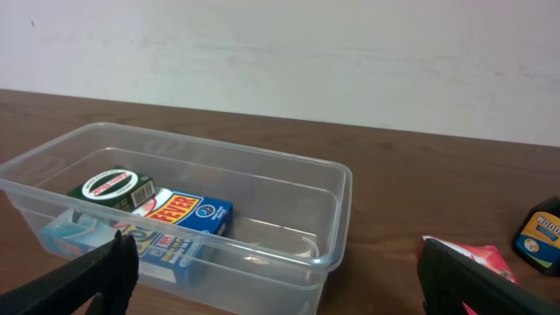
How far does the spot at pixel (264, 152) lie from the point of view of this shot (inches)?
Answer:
11.9 in
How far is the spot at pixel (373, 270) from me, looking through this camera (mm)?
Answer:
294 mm
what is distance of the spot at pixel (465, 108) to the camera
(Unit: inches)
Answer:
21.3 in
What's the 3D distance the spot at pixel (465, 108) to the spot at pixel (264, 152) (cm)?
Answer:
45.3 cm
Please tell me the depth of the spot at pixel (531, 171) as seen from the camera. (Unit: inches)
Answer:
18.7 in
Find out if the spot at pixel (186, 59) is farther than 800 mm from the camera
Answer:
no
